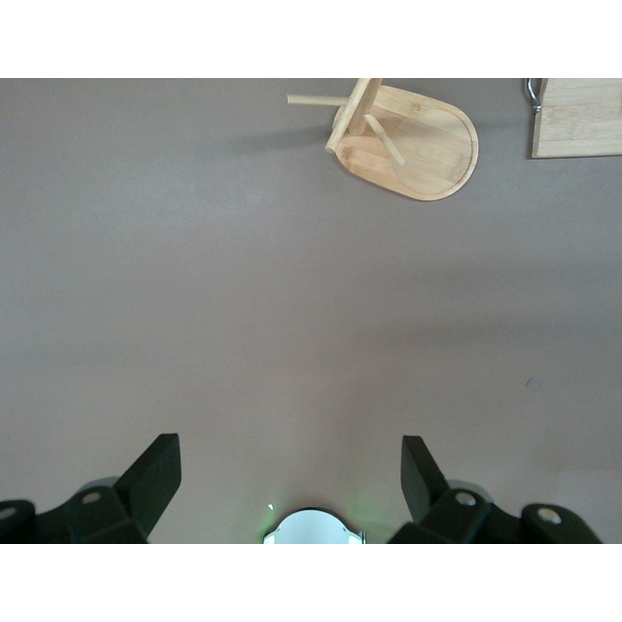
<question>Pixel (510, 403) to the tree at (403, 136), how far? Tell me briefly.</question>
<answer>About 475 mm apart.</answer>
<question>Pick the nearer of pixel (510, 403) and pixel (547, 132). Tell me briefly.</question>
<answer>Pixel (547, 132).</answer>
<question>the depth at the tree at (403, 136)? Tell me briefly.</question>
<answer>Estimated at 549 mm.</answer>
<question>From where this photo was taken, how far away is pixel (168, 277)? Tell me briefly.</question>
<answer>Depth: 623 mm.</answer>
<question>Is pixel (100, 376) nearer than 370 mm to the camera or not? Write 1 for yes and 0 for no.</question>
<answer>0</answer>
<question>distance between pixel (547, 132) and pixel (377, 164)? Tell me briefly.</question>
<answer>It's about 245 mm.</answer>
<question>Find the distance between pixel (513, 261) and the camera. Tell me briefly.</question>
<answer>It's 592 mm away.</answer>
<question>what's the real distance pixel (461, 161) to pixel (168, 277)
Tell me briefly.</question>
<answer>Close to 493 mm.</answer>
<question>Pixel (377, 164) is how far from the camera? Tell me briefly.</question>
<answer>Maybe 560 mm.</answer>
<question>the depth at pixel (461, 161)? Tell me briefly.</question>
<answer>Pixel (461, 161) sits about 554 mm away.</answer>
